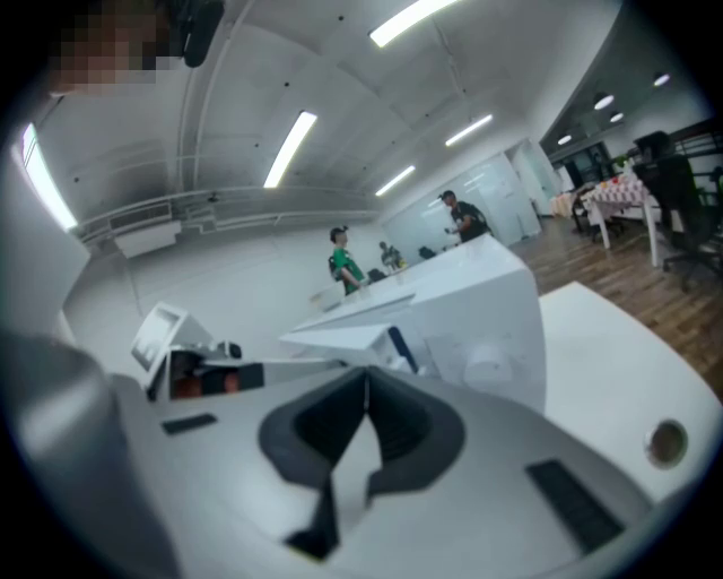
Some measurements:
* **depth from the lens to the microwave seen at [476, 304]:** 116 mm
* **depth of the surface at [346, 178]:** 4508 mm
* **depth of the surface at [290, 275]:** 3306 mm
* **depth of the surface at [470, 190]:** 3937 mm
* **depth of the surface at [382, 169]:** 4545 mm
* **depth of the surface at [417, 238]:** 5361 mm
